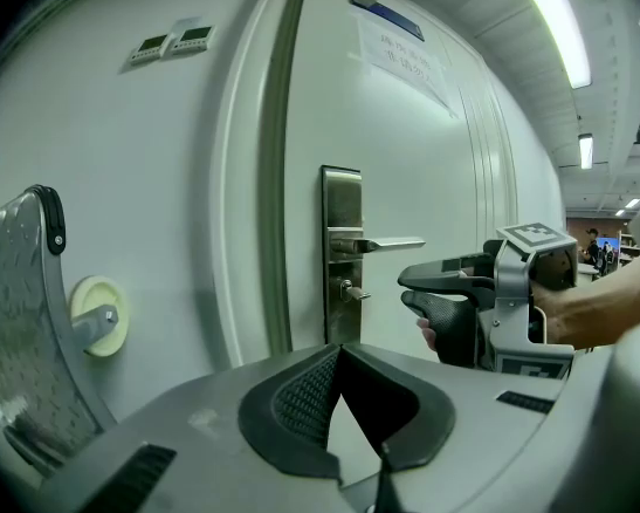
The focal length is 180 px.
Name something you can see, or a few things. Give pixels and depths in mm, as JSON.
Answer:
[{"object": "door lock", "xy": [341, 267], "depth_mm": 278}, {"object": "lever handle", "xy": [385, 245], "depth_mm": 232}]

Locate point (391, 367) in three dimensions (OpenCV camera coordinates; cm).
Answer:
(3.2, 5.2, 7.0)

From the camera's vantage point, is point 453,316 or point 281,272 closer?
point 453,316

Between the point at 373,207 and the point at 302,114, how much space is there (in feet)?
0.65

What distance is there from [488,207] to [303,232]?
644 mm

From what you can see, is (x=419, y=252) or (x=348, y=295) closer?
(x=348, y=295)

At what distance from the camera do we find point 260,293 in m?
0.27

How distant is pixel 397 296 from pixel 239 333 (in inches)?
11.88

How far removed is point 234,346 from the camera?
0.27 metres

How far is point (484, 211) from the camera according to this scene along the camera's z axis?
0.44 meters

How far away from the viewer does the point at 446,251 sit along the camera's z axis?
14.81 inches

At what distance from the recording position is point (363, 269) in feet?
0.99

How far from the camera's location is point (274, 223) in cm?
26.0

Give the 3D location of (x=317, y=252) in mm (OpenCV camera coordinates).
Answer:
(-4, -6, 272)

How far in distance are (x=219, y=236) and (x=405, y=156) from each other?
37.4 centimetres

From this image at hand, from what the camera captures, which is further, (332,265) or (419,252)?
(419,252)

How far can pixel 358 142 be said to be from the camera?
27.6 centimetres

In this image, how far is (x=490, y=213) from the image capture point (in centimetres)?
45.4
